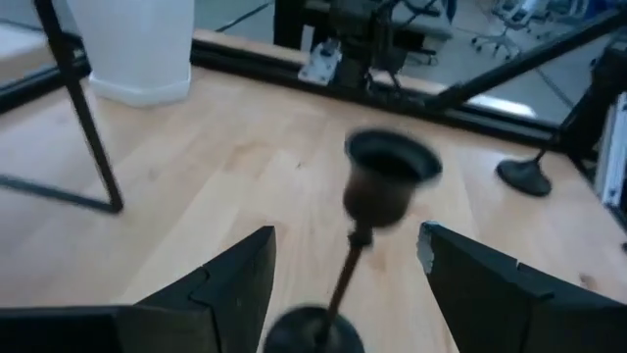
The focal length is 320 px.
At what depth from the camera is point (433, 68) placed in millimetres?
3043

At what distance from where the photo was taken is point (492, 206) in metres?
0.366

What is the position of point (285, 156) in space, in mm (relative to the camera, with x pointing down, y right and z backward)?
(-28, -36, -377)

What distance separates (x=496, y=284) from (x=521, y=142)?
0.521m

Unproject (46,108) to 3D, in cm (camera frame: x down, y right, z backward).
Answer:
(-8.5, -32.1, -37.3)

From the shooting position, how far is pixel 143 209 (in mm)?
284

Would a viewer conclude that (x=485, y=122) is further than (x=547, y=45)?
Yes

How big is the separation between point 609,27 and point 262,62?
483mm

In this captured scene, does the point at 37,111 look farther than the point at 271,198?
Yes

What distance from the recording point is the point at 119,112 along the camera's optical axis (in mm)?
391

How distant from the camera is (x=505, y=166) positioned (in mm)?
421

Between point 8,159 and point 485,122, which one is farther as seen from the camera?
point 485,122

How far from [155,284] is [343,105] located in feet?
1.220

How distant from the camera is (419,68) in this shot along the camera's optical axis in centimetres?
299.2

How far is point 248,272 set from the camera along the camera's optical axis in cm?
7.7

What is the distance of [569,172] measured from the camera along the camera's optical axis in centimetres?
45.8

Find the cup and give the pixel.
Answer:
[389,176]

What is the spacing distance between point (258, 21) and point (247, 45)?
299.3 centimetres
